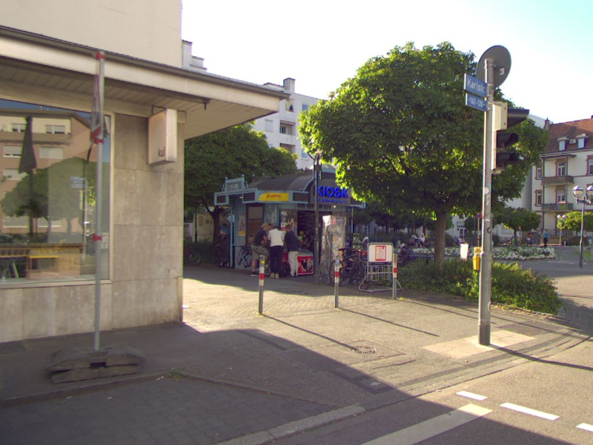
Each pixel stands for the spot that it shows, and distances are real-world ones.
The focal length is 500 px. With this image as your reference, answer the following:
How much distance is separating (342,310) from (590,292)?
8322 millimetres

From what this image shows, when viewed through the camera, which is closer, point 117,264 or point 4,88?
point 4,88

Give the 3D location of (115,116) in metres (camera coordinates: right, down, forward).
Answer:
(-2.38, -1.34, 6.84)

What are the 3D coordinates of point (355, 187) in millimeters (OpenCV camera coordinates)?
(1516, -848, 12639)

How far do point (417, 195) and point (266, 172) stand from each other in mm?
10221

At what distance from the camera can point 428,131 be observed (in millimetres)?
9987

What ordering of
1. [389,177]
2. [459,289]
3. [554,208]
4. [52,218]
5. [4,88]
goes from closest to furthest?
[4,88] → [459,289] → [52,218] → [389,177] → [554,208]

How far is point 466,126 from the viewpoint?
9.88m

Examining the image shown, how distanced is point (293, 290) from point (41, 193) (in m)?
6.18

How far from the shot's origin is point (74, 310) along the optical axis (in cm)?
652

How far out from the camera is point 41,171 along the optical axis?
471 inches

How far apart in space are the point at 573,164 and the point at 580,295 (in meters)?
69.0

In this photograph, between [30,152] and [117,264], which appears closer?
[117,264]

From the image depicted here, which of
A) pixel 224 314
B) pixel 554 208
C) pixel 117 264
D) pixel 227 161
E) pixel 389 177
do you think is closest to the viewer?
pixel 117 264

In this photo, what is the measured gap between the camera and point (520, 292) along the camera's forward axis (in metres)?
9.82

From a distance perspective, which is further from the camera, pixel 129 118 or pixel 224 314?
pixel 224 314

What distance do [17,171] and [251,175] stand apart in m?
10.2

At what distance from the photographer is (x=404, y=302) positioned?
9510 millimetres

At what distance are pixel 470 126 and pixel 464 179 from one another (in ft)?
6.23

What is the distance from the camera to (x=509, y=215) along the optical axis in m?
59.9

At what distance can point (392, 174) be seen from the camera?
505 inches

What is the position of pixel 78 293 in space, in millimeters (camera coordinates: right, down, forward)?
(-2750, 867, 6554)

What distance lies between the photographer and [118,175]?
6.88 metres
